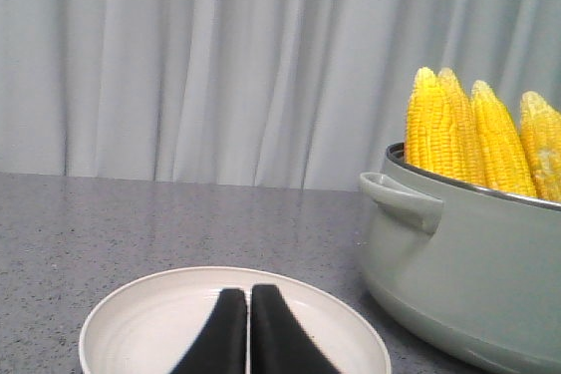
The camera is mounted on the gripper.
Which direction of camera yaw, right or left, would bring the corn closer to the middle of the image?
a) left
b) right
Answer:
b
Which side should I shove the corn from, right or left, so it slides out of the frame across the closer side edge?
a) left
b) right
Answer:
a
